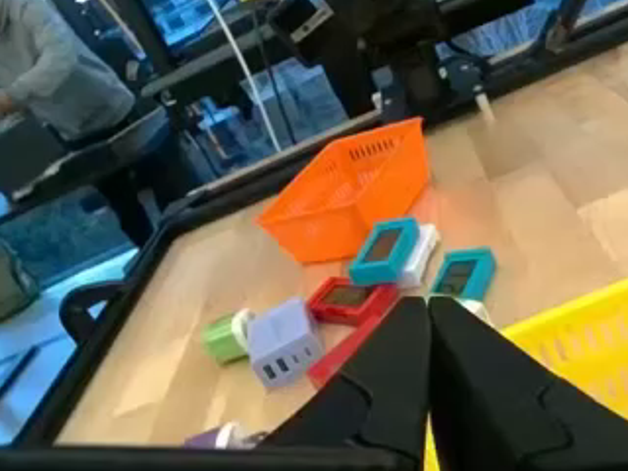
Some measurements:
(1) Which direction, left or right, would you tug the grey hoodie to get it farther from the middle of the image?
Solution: left
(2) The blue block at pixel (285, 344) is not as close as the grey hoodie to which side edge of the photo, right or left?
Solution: left
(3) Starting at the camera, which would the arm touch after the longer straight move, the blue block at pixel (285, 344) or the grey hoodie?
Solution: the grey hoodie
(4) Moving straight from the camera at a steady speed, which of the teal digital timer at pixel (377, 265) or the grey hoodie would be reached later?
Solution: the grey hoodie
